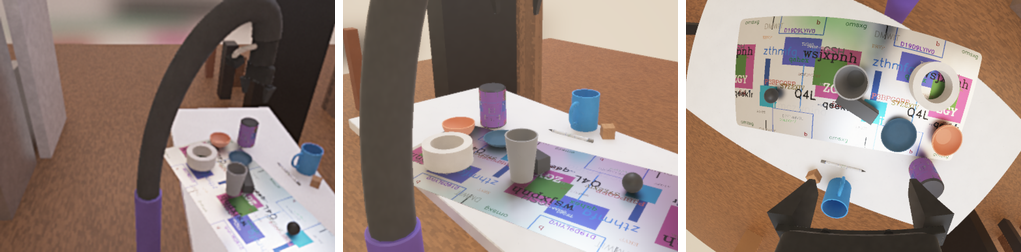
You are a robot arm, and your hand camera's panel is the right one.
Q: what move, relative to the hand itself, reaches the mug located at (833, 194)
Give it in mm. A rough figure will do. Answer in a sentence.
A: Head 96 millimetres to the left, 218 millimetres down and 252 millimetres forward.
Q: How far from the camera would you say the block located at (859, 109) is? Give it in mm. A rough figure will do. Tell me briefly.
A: 416 millimetres.
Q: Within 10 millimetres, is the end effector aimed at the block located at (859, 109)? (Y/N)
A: N
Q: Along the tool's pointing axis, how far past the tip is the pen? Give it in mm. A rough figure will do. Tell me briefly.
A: Approx. 321 millimetres.
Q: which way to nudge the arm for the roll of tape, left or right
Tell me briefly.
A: From what I can see, right.
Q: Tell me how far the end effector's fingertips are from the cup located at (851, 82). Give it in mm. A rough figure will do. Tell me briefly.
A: Looks like 329 millimetres.
